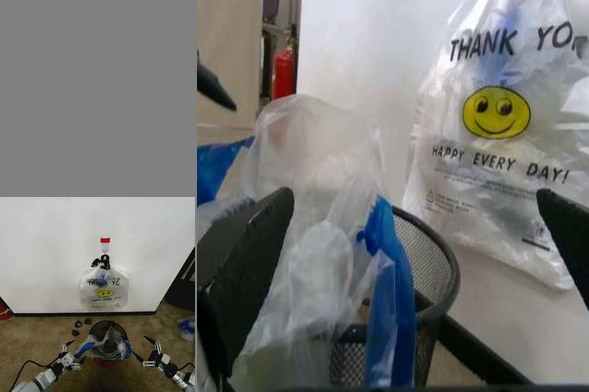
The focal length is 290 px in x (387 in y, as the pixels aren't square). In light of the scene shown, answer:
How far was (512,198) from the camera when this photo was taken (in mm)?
429

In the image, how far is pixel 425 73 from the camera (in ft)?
2.054

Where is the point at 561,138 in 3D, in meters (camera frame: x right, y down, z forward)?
(0.221, -0.057, 0.389)

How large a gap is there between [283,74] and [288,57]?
0.166ft

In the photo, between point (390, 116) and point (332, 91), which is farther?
point (332, 91)

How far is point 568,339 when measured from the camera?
0.456 meters

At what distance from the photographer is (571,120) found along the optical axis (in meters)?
0.382

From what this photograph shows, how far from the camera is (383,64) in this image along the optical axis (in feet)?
2.339

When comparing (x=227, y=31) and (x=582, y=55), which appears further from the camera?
(x=227, y=31)

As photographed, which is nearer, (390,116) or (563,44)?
(563,44)

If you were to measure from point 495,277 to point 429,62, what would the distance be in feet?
1.146

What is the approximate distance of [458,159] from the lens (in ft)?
1.595

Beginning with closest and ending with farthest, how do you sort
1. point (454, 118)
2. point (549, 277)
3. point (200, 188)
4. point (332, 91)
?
point (200, 188)
point (549, 277)
point (454, 118)
point (332, 91)

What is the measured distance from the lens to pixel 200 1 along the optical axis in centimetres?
188.9

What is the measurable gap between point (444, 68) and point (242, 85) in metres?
2.137

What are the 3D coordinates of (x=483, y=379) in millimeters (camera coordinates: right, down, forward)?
(168, 257, 552)

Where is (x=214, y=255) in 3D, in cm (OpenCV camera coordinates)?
(-4.9, 1.2, 7.8)

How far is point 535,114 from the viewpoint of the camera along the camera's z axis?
1.340 feet

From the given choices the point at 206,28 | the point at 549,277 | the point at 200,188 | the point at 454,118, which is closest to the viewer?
the point at 200,188

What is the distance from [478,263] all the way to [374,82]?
0.414m

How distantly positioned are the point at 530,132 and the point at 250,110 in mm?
2344

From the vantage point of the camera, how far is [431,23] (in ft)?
1.999

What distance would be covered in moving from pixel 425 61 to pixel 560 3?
0.907ft
